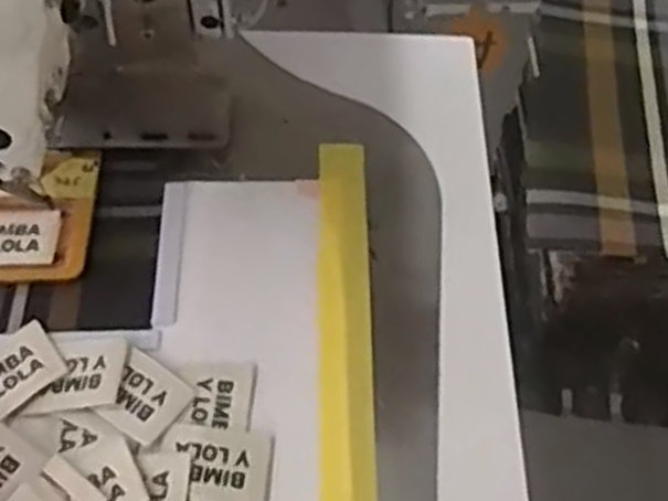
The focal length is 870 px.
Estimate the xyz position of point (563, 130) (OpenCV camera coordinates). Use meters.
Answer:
(0.104, -0.054, 0.387)

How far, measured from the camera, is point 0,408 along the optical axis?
39.5 centimetres

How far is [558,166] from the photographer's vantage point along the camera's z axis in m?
0.37

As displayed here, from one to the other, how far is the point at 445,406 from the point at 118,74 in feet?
0.83

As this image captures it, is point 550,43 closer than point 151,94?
Yes

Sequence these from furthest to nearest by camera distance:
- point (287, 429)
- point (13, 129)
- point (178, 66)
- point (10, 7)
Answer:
point (178, 66), point (287, 429), point (13, 129), point (10, 7)

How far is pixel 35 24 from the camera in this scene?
0.976ft

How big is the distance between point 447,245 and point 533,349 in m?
0.07

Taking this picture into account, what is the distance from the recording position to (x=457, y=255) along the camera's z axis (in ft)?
1.47

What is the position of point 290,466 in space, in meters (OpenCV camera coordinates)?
(-0.019, 0.094, 0.388)

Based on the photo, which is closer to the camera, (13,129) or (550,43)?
(13,129)

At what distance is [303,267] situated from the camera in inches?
17.26

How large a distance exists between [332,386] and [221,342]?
2.24 inches

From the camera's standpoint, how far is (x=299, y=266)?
439 millimetres

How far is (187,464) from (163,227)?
0.409 feet

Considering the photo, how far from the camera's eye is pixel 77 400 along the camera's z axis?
0.39 m

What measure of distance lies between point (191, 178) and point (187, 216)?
26mm

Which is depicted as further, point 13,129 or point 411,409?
point 411,409

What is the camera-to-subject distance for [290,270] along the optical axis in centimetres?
43.8

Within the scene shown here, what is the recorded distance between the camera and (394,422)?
1.316 feet

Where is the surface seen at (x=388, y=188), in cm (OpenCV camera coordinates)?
(2.9, -3.4, 46.7)

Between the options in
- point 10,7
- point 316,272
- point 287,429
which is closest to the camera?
point 10,7

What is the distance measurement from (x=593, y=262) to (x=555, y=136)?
5.9 centimetres
